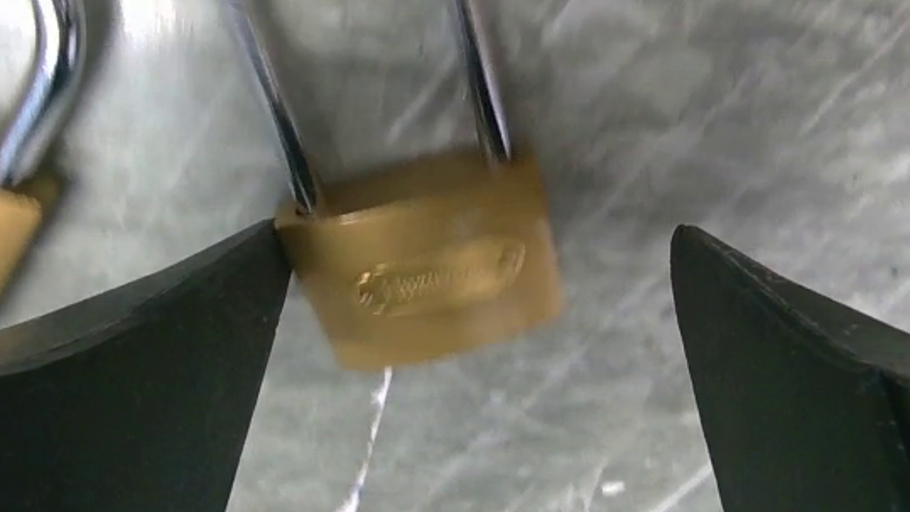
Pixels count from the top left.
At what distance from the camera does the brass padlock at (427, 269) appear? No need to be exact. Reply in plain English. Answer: About 14 centimetres.
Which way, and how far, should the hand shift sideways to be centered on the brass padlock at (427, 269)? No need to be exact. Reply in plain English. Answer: For the brass padlock at (427, 269): 1 centimetre left.
